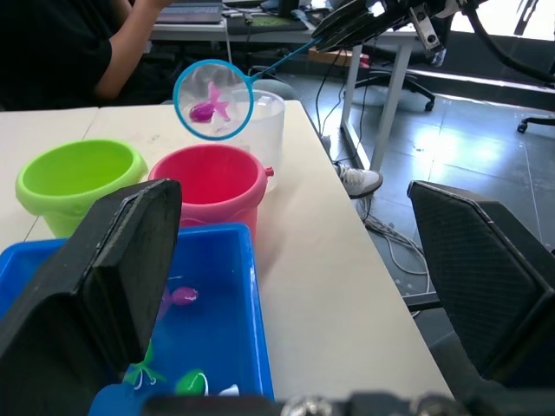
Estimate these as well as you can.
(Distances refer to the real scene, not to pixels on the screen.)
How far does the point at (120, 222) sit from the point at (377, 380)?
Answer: Somewhere around 272 mm.
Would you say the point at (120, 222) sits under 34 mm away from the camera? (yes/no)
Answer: no
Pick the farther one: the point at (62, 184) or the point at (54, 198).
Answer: That's the point at (62, 184).
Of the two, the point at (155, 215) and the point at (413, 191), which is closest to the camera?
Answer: The nearer one is the point at (155, 215).
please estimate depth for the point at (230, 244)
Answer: Its depth is about 291 mm.
